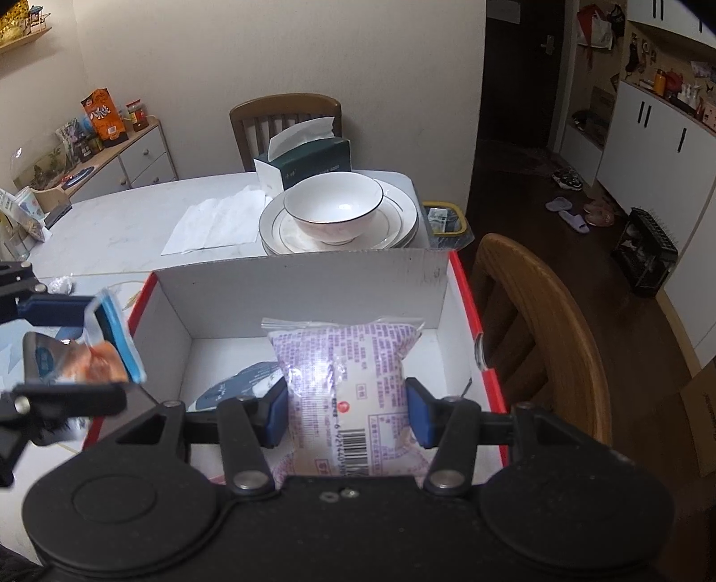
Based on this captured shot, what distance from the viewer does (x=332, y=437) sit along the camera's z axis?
123 mm

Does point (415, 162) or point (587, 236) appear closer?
point (415, 162)

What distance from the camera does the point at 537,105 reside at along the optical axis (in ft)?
7.045

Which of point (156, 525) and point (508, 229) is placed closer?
point (156, 525)

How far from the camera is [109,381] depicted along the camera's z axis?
0.113 metres

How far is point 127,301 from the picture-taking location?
41.6 cm

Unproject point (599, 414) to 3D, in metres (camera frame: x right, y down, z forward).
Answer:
(0.231, 0.100, 0.233)

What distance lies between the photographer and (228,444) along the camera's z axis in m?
0.068

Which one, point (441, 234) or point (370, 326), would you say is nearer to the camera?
point (370, 326)

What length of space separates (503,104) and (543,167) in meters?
0.633

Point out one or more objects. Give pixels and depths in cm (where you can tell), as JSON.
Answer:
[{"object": "white cardboard box", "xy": [309, 287], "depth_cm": 30.3}, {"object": "dark blue-grey pouch", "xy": [242, 383]}, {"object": "tissue box", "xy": [309, 159], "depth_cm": 50.4}, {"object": "table", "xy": [112, 233], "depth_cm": 55.4}, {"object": "purple-printed packet", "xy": [347, 372], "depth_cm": 13.2}, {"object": "bowl", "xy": [334, 206], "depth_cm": 41.0}]

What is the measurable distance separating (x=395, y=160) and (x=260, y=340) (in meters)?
1.116

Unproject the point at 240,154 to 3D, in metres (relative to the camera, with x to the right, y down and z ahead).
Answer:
(-0.446, -0.620, 1.217)

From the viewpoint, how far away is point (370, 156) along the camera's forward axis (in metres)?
1.240

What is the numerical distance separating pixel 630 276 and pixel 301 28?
1.976 m

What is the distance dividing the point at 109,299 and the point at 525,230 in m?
1.964

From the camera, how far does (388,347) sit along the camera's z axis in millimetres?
138

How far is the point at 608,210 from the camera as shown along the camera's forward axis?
169.9cm
